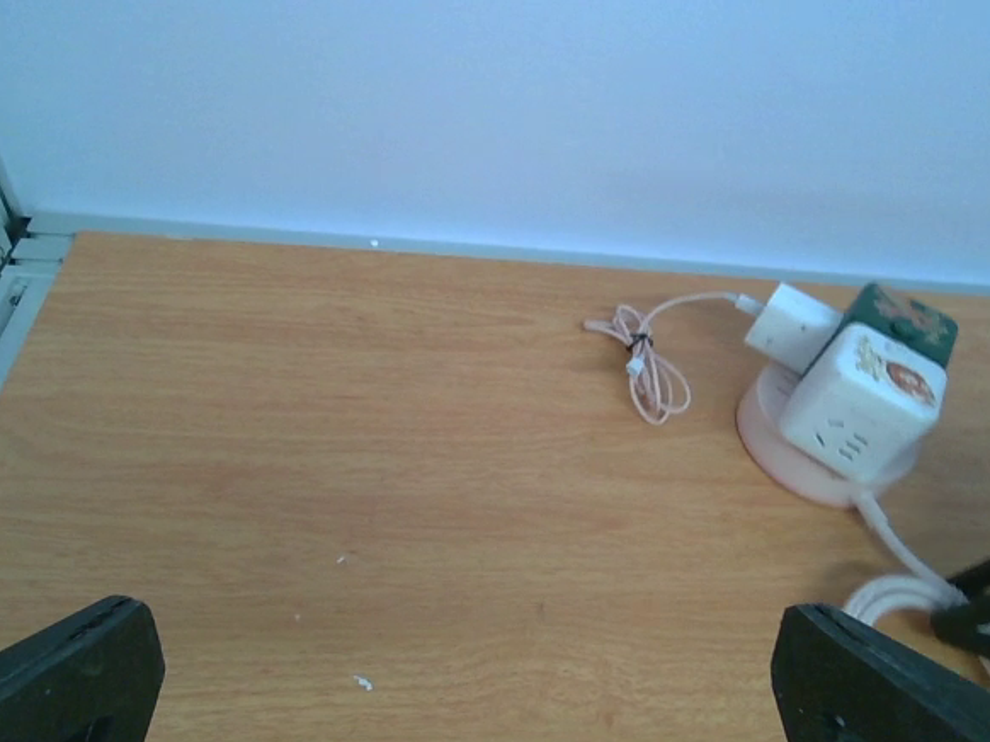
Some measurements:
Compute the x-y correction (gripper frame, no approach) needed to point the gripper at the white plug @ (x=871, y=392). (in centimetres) It's 20.1cm right and 6.8cm down.
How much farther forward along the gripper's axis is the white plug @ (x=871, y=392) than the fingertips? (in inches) Approximately 9.2in.
